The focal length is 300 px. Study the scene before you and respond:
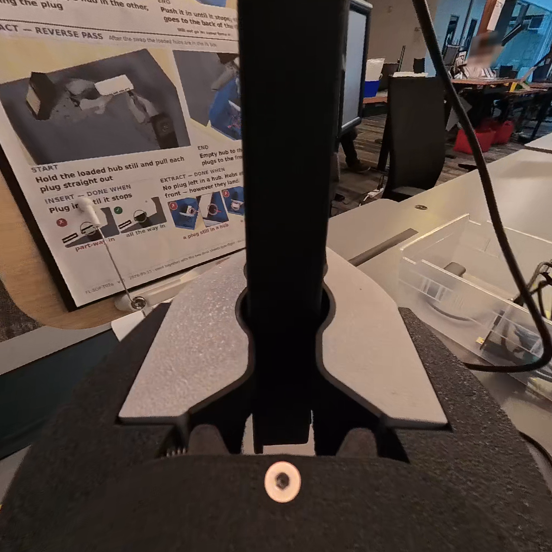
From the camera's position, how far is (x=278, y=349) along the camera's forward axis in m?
0.091

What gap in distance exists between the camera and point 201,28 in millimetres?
279

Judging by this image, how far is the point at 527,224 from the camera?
788 mm

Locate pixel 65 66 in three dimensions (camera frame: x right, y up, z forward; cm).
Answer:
(-15.6, 15.6, 22.6)

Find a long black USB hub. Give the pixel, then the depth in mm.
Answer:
[292,109], 63 mm

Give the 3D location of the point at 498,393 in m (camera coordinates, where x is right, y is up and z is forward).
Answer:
(0.268, -0.140, 0.351)

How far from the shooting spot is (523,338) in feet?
1.105

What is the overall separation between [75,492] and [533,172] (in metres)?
1.617

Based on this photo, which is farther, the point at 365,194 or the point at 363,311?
the point at 365,194

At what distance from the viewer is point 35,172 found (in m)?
0.226

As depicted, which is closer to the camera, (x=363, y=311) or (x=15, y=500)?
(x=15, y=500)

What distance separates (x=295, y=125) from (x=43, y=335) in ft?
1.610

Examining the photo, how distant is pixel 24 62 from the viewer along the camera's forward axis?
0.213 metres

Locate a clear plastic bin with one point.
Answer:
(508, 321)

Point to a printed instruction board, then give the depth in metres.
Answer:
(84, 109), 0.236 metres

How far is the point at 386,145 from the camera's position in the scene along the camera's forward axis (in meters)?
2.993

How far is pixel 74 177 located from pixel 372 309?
25.5cm

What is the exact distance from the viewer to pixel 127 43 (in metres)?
0.247

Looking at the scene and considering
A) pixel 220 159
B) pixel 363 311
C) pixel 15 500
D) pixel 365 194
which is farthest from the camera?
pixel 365 194

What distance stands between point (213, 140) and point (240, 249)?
11.4 cm
